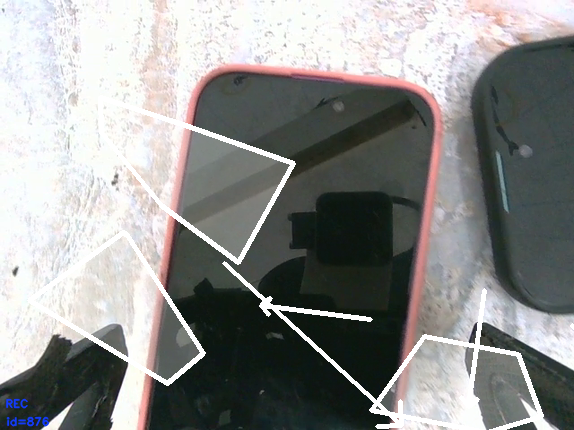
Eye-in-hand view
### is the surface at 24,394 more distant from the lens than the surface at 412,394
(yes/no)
no

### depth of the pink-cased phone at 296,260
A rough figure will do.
10 centimeters

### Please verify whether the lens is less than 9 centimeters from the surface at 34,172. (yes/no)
no

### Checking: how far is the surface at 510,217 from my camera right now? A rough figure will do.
9 centimeters

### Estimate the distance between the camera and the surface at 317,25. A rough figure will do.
11 centimeters

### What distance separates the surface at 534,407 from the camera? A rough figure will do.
7 centimeters

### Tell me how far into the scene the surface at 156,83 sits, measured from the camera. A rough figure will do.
12 centimeters

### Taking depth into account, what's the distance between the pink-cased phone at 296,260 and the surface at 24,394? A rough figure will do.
6 centimeters

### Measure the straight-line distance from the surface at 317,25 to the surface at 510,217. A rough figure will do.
8 centimeters

